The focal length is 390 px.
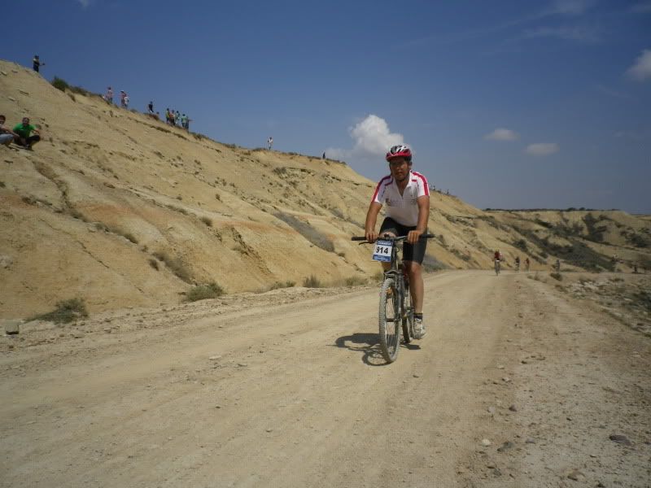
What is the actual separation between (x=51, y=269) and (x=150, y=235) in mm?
3616

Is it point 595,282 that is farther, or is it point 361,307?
point 595,282

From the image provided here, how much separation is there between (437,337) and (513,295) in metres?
7.02

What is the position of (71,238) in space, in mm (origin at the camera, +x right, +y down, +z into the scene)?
(-6244, -130, 9641)

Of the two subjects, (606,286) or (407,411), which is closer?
(407,411)

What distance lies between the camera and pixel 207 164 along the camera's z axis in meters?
30.5

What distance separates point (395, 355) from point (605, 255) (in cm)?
7446

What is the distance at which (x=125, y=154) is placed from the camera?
1988 cm

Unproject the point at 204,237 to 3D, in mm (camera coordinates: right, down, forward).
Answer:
(-4266, -244, 13859)

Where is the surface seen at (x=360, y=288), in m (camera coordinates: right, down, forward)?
(1.23, 1.57, 13.91)

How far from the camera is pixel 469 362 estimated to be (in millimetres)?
4582

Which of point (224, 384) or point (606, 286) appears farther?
point (606, 286)

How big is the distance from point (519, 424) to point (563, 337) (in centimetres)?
331

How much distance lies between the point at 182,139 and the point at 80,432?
32.9 m

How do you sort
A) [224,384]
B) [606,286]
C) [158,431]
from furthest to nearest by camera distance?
[606,286] > [224,384] > [158,431]

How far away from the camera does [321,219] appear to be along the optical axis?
2522 centimetres

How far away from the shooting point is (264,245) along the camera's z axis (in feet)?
52.6

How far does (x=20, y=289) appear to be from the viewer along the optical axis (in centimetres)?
761

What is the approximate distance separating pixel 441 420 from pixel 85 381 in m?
3.41

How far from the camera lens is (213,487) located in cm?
230

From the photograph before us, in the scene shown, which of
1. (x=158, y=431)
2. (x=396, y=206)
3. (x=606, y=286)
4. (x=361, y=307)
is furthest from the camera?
(x=606, y=286)

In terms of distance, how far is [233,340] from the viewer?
5512 mm

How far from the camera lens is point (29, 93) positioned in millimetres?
20469
